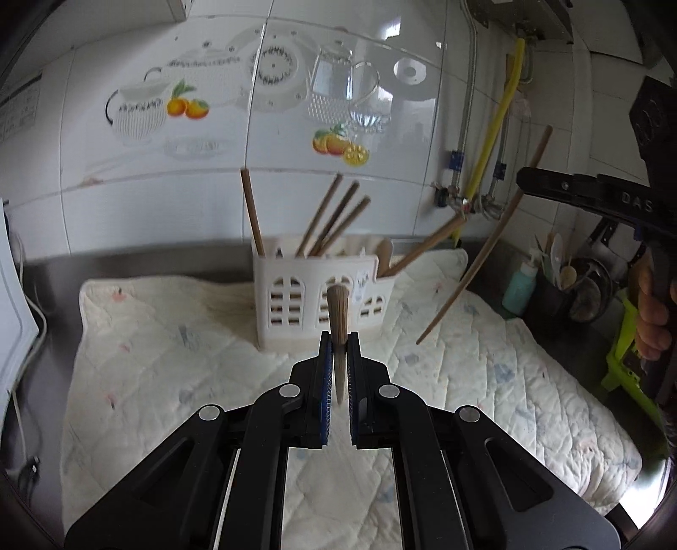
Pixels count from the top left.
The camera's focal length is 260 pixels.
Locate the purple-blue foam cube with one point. not in frame
